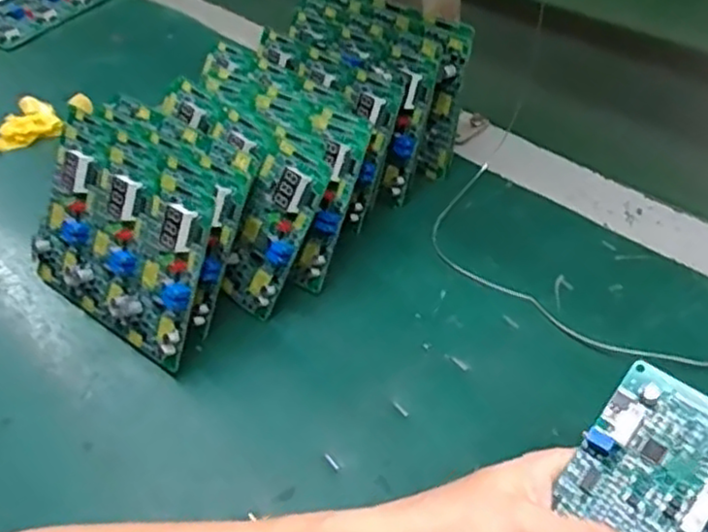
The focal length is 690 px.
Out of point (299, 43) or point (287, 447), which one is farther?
point (299, 43)

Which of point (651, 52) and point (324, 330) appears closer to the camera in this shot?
point (324, 330)

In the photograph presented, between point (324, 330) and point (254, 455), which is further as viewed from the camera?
point (324, 330)

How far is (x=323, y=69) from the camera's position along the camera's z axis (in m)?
0.485

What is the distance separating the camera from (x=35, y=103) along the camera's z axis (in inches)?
24.70

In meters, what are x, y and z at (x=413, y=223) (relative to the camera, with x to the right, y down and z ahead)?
(0.042, -0.029, 0.480)

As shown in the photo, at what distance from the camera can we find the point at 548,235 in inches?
17.92

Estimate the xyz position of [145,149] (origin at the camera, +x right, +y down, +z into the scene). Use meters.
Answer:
(-0.126, -0.071, 0.433)

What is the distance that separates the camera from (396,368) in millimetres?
396

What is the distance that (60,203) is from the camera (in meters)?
0.458

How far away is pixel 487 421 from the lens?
1.198ft

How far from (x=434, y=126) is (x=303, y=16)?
0.135 metres

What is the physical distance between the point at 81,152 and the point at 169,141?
0.173 ft

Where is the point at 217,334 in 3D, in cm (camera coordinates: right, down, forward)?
(-8.3, 4.2, 43.2)

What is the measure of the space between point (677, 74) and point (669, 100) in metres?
0.027

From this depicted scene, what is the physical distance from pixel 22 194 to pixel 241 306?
224 mm

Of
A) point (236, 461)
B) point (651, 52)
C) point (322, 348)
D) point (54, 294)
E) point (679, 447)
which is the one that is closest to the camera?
point (679, 447)

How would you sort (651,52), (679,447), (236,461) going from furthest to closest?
(651,52) → (236,461) → (679,447)

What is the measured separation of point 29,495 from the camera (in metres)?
0.361

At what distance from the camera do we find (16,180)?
1.865ft

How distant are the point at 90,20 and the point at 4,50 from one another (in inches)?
3.70

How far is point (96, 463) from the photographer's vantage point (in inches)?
14.57

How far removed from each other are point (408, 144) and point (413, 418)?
197 millimetres
